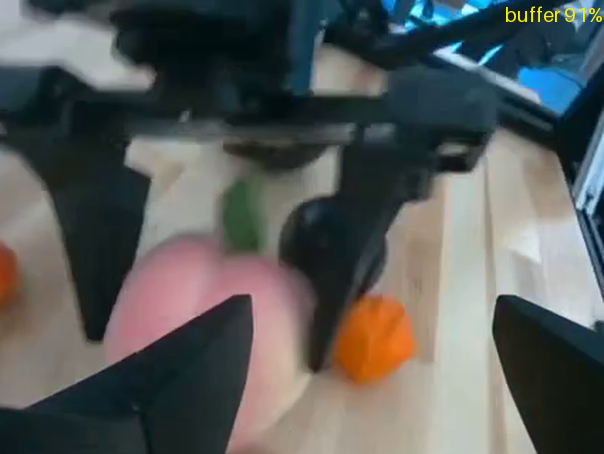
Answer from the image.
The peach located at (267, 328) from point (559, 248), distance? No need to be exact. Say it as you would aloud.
Thirteen inches.
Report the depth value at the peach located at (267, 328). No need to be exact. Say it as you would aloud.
Six inches.
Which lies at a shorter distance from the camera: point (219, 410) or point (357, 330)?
Point (219, 410).
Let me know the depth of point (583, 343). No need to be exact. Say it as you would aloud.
Three inches.
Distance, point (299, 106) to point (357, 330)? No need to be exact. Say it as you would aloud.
Four inches.
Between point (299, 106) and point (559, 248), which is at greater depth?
Point (559, 248).
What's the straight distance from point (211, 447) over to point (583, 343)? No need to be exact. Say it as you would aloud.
Three inches.
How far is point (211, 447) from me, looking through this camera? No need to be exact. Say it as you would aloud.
Three inches.
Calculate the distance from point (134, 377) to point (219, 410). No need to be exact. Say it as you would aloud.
One inch.
